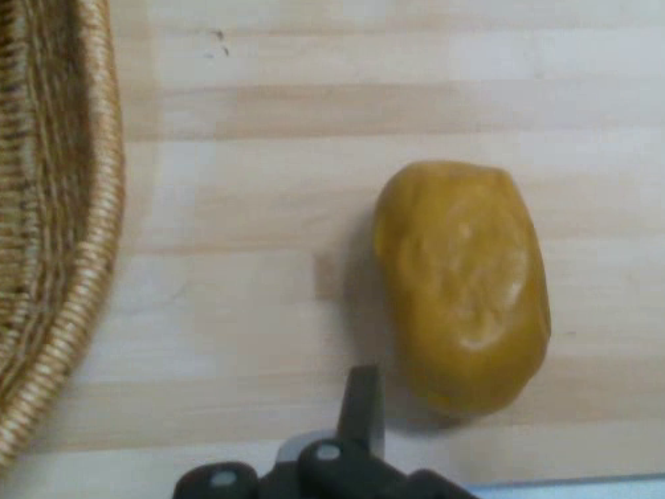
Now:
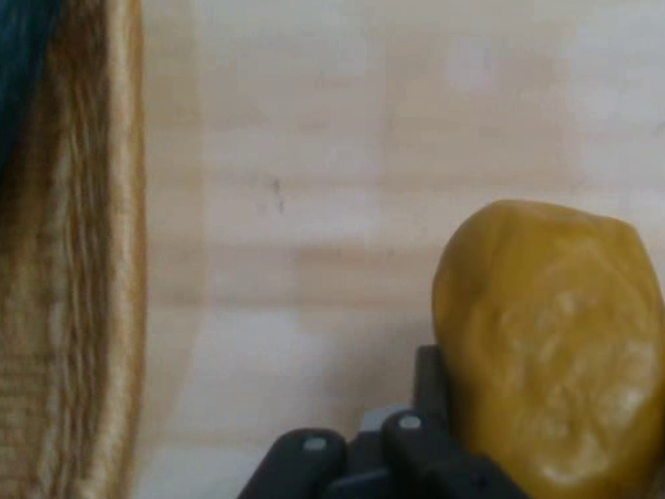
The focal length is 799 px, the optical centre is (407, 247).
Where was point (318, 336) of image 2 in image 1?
[268, 163]
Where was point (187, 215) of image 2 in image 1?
[139, 62]
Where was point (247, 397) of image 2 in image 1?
[207, 216]
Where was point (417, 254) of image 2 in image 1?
[352, 90]
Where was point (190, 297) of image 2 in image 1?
[148, 133]
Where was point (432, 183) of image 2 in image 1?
[362, 28]
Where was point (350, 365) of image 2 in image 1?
[298, 186]
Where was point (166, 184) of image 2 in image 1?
[117, 36]
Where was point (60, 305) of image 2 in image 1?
[29, 142]
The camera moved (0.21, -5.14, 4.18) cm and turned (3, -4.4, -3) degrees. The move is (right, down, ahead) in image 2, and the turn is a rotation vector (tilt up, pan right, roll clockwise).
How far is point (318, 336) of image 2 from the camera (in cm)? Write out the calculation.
In image 1: (268, 163)
Lens distortion: small
Corrected for the turn = (268, 163) rotated by (-3, 4.4, 3) degrees = (334, 200)
Disparity in y = 200 - 336 = -136 px
Pixels from centre = 200 - 247 = -47 px
Depth = (focal length × move down - pixels from centre × move ahead) / disparity = (799 × (-5.14) - (-47) × 4.18) / (-136) = (-4106.86 - (-196.46)) / (-136) = -3910.4 / (-136) = 28.8 cm
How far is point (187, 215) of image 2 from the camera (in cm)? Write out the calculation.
In image 1: (139, 62)
Lens distortion: small
Corrected for the turn = (139, 62) rotated by (-3, 4.4, 3) degrees = (217, 97)
Disparity in y = 97 - 215 = -118 px
Pixels from centre = 97 - 247 = -150 px
Depth = (focal length × move down - pixels from centre × move ahead) / disparity = (799 × (-5.14) - (-150) × 4.18) / (-118) = (-4106.86 - (-627)) / (-118) = -3479.86 / (-118) = 29.5 cm
